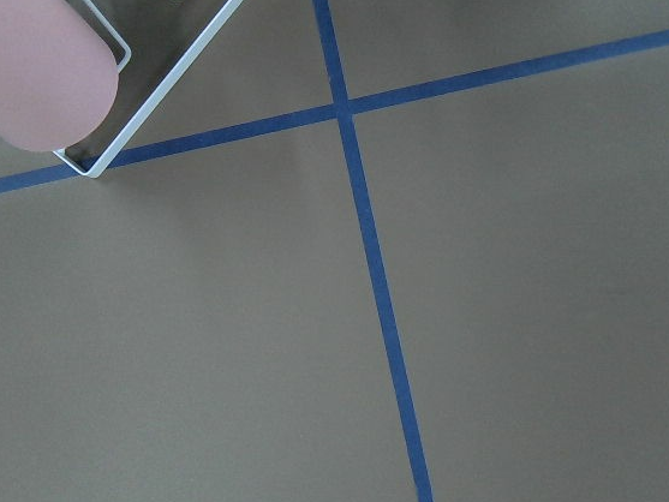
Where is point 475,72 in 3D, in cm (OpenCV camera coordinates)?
(9.1, -11.5, 36.6)

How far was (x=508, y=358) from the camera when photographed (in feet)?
1.193

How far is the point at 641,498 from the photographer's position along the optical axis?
36.1 cm

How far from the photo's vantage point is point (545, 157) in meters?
0.365

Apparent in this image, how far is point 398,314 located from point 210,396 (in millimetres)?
135

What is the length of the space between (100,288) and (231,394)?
0.112 metres

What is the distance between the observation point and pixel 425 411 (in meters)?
0.364

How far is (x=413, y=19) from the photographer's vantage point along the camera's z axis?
36.7 centimetres

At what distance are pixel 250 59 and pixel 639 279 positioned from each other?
0.289 meters

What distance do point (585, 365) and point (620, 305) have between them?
45 millimetres

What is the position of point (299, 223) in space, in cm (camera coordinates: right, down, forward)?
(-2.3, -1.8, 36.7)

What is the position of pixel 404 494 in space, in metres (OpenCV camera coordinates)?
(0.045, 0.159, 0.363)

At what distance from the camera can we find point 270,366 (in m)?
0.366

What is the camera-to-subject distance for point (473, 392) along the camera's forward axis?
36.4cm

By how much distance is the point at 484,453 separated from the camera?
36.3 centimetres

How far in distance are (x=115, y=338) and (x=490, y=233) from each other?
256 millimetres

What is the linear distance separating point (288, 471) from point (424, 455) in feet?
0.293

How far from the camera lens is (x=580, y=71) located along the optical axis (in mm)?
365
